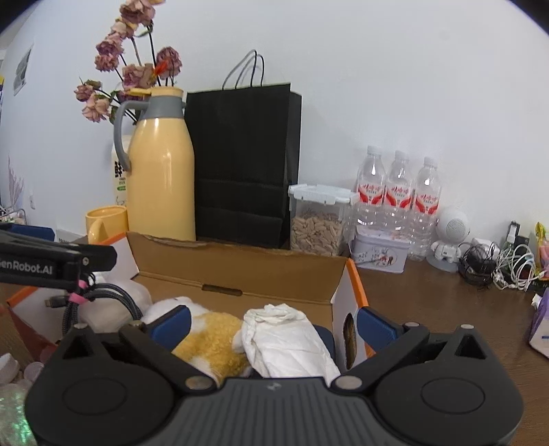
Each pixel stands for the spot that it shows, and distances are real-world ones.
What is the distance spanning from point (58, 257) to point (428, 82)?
67.0 centimetres

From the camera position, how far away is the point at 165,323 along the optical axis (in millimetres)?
103

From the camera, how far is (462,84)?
37.5 cm

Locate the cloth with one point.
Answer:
(288,336)

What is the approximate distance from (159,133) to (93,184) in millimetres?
649

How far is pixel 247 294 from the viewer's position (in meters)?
0.344

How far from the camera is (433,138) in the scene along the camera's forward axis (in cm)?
45.0

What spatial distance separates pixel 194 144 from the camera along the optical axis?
1.691ft

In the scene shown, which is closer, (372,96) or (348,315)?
(348,315)

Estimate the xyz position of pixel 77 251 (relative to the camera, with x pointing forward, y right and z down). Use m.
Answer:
(0.119, -0.118, 0.003)

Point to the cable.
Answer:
[103,293]

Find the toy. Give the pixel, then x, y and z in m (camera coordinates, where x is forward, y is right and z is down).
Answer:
(213, 340), at (0.180, -0.047, 0.070)

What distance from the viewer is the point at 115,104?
19.01 inches

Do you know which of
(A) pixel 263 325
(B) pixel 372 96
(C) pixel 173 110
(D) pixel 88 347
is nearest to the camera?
(D) pixel 88 347

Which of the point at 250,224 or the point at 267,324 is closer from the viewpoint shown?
the point at 267,324

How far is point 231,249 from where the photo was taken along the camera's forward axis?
12.81 inches

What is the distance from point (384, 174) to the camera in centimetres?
48.8

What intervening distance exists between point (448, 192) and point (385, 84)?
28.2 cm

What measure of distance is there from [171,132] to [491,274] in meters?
0.717

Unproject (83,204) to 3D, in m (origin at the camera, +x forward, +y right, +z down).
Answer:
(0.841, -0.807, -0.180)
